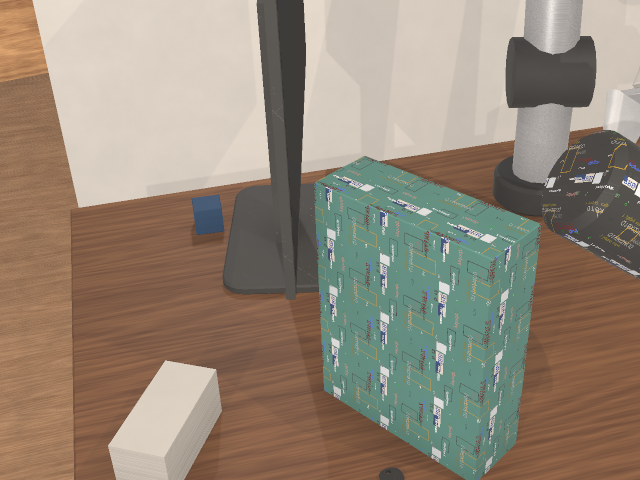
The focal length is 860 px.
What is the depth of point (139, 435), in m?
0.660
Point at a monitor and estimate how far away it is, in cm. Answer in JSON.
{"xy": [254, 203], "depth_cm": 103.0}
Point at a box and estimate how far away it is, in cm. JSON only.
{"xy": [425, 310], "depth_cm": 62.0}
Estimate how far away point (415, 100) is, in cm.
136.0
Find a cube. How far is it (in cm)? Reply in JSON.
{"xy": [208, 214], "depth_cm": 98.1}
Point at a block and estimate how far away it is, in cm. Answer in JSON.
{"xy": [167, 424], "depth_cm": 66.9}
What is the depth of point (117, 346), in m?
0.828
